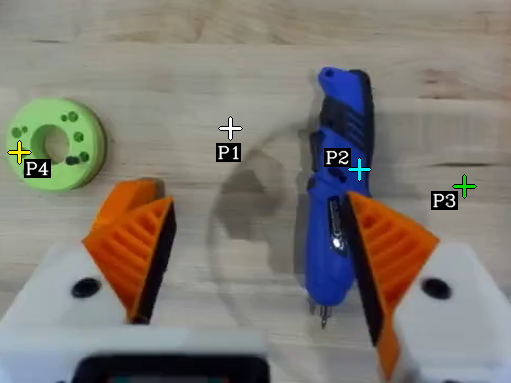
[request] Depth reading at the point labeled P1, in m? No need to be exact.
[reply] I'd estimate 0.37 m.
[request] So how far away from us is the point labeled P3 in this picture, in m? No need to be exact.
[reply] Close to 0.36 m.
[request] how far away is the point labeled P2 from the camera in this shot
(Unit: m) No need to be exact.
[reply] The point labeled P2 sits about 0.33 m away.
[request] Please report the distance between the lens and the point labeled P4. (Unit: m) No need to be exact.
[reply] The camera is 0.37 m from the point labeled P4.
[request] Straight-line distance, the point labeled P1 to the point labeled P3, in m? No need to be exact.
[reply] It comes to 0.22 m.
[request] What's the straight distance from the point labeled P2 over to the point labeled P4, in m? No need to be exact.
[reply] Straight line: 0.31 m.
